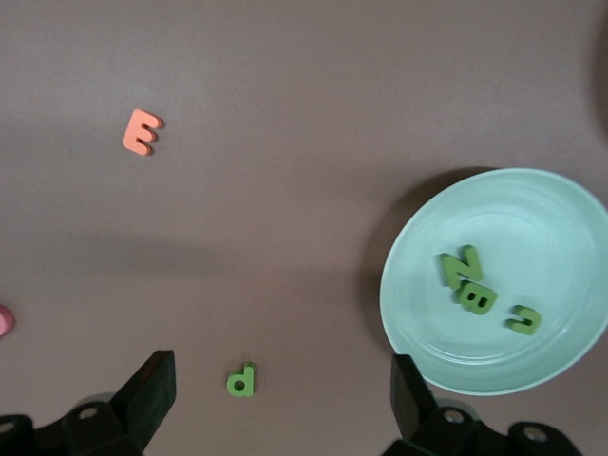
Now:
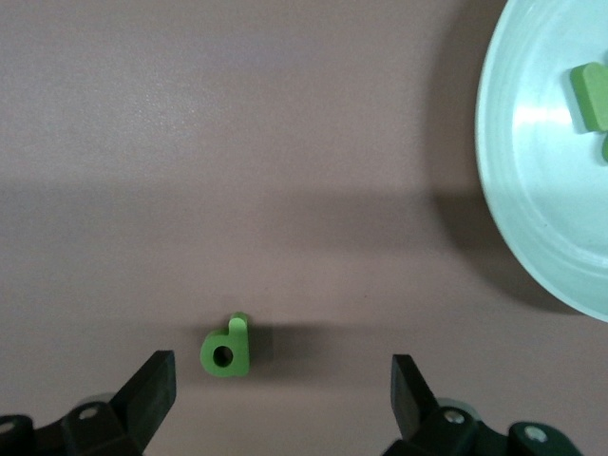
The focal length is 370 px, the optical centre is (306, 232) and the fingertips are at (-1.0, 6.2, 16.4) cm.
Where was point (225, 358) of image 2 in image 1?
[240, 387]
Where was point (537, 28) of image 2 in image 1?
[424, 232]
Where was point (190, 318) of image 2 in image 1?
[221, 364]
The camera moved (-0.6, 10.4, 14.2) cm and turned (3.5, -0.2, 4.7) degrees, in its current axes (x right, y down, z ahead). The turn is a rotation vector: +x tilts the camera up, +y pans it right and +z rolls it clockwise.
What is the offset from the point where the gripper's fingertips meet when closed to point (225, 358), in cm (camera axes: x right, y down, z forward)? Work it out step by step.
In image 1: (240, 387)
Lens distortion: small
With the camera's turn undone = (240, 387) rotated by (-3.5, 0.2, -4.7) degrees = (254, 419)
Shift in y = 419 - 358 = 61 px
Pixels from centre = 419 - 232 = 187 px
Depth = (focal length · move down - pixels from centre · move ahead) / shift = (370 · 10.4 - 187 · 14.2) / 61 = (3848 - 2655.4) / 61 = 1192.6 / 61 = 19.6 cm
Right of the camera = (x - centre x) · depth / focal length = (225 - 306) · 19.6 / 370 = -4.3 cm
Down from the camera = (y - centre y) · depth / focal length = (358 - 232) · 19.6 / 370 = 6.7 cm
From the fingertips = (right, down, depth) - fingertips = (-4.3, 6.7, 19.6) - (-1.0, 6.2, 16.4) = (-3.3, 0.5, 3.2) cm
Between the fingers? no
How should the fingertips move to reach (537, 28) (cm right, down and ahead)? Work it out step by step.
In image 1: (424, 232)
Lens distortion: small
With the camera's turn undone = (424, 232) rotated by (-3.5, 0.2, -4.7) degrees = (426, 245)
Shift in y = 245 - 28 = 217 px
Pixels from centre = 245 - 232 = 13 px
Depth = (focal length · move down - pixels from centre · move ahead) / shift = (370 · 10.4 - 13 · 14.2) / 217 = (3848 - 184.6) / 217 = 3663.4 / 217 = 16.9 cm
Right of the camera ≈ 10.7 cm
Down from the camera ≈ -9.4 cm
From the fingertips = (right, down, depth) - fingertips = (10.7, -9.4, 16.9) - (-1.0, 6.2, 16.4) = (11.7, -15.6, 0.5) cm
Between the fingers? no
